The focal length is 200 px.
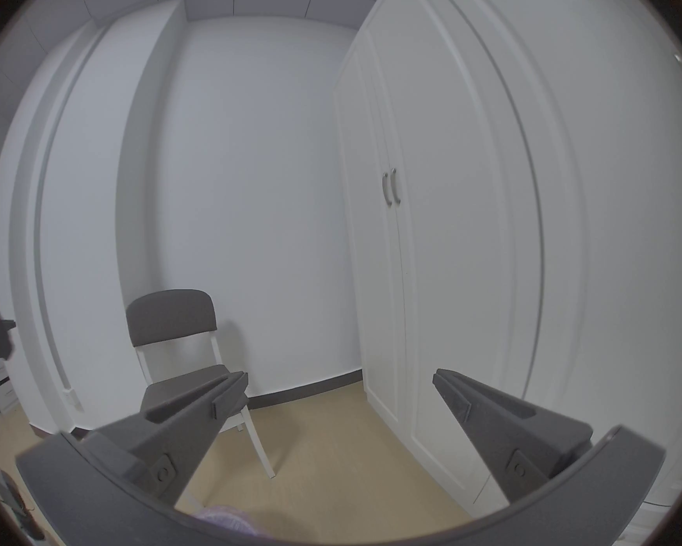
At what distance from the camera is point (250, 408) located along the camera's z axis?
3.276 ft

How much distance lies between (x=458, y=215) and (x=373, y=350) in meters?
0.693

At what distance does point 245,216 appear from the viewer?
38.45 inches

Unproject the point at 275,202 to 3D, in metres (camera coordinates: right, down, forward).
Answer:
(-0.352, -0.379, 1.025)

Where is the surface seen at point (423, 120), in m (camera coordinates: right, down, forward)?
(0.205, -0.374, 0.405)

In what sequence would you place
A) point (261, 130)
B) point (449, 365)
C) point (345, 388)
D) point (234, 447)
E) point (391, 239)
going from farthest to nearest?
point (345, 388)
point (261, 130)
point (234, 447)
point (391, 239)
point (449, 365)

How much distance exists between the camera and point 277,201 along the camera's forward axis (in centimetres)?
102.9

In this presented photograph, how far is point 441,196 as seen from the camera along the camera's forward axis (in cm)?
41.9

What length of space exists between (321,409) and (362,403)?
0.786 feet

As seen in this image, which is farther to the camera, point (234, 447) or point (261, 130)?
point (261, 130)

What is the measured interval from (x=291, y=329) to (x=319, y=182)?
0.850 metres

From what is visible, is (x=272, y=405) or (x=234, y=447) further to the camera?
(x=272, y=405)

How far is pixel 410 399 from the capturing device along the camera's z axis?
0.634 m

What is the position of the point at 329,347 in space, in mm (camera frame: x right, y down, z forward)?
(-70, 452, 1179)

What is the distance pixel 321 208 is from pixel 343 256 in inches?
11.80

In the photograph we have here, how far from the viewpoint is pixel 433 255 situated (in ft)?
1.562

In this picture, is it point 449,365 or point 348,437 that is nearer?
point 449,365

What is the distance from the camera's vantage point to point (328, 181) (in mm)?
1118

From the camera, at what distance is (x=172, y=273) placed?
859 mm

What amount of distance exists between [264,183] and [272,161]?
0.463 ft

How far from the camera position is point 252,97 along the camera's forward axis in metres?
0.919

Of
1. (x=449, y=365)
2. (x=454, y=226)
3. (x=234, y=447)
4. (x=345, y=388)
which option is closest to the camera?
(x=454, y=226)

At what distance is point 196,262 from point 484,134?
47.48 inches
